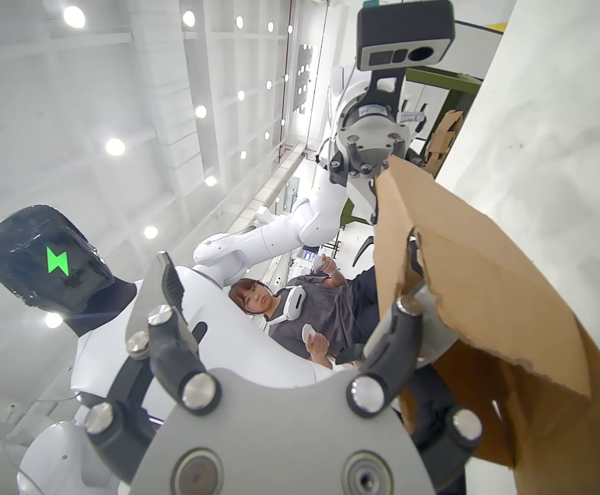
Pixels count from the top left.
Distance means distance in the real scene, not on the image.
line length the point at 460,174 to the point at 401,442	0.494 m
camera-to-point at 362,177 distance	0.198 m
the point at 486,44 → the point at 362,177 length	1.644 m
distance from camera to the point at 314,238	0.544 m
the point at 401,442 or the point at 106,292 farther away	The point at 106,292
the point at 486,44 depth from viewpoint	1.061 m
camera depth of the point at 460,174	0.406 m
